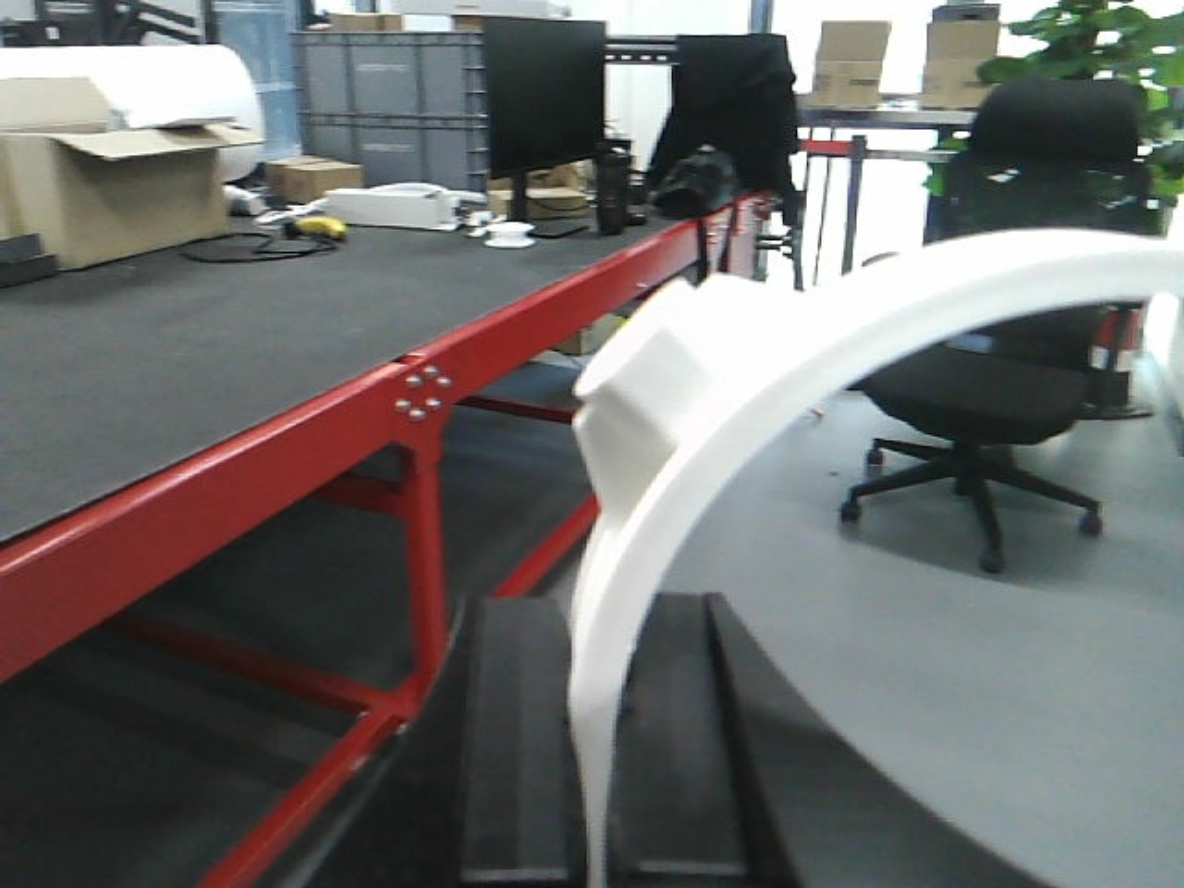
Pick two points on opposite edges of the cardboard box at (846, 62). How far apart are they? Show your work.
Actual span ≈ 22.3 cm
Opposite edges: (816, 58), (882, 68)
Apparent span = √((882 - 816)² + (68 - 58)²) = 67 px
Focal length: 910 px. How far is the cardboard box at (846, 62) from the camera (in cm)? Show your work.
Distance = focal length × actual span / apparent span = 910 × 22.3 / 67 = 302.9 cm
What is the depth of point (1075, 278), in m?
0.085
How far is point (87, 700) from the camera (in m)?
1.732
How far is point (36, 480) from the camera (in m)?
0.940
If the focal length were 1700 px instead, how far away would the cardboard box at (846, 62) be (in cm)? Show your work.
Distance = focal length × actual span / apparent span = 1700 × 22.3 / 67 = 565.8 cm
